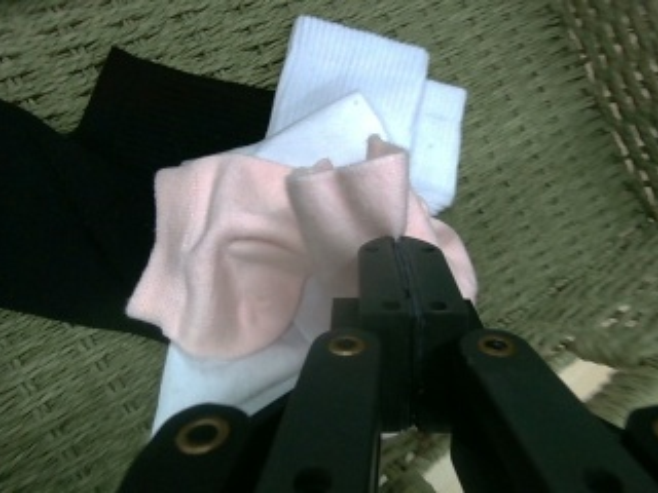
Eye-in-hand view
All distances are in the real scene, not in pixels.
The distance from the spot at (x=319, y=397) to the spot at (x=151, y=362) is 167 mm.
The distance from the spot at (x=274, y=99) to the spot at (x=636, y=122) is 215 mm.
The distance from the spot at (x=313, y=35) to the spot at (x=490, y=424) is 206 mm.
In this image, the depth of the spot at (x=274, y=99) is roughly 221 mm.
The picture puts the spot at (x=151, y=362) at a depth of 205 mm.
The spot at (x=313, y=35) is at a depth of 219 mm.
